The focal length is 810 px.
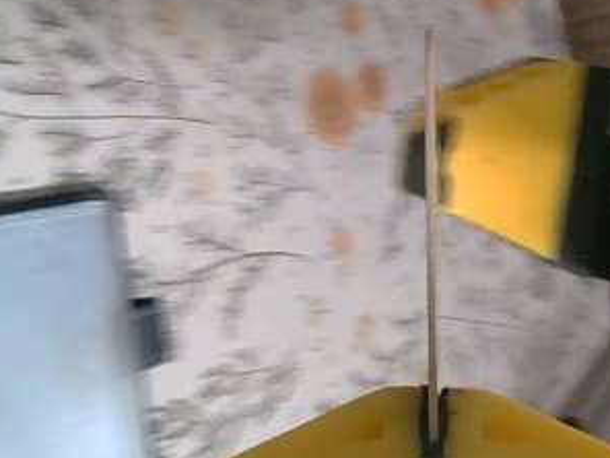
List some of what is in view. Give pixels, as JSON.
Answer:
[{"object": "card", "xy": [429, 238]}]

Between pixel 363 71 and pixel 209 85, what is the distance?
0.114m

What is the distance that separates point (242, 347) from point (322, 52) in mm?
150

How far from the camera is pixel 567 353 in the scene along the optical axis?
60.9 cm

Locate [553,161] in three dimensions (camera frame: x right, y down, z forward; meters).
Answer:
(0.069, -0.018, 0.216)

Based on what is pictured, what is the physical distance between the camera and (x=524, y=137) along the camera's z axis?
0.691 feet

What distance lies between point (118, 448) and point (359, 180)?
184 mm

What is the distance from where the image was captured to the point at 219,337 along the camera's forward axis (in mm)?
335

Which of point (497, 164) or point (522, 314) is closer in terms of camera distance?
point (497, 164)

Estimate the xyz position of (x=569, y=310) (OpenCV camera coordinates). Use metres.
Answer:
(0.208, 0.064, 0.619)

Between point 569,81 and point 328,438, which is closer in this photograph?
point 328,438

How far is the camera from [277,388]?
0.359m

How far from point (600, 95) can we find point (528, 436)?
0.163m

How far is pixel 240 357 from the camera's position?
1.127 ft

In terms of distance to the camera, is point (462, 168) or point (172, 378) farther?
point (172, 378)

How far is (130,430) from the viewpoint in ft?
0.949

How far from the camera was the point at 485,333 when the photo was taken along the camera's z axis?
508mm

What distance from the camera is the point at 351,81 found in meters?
0.415
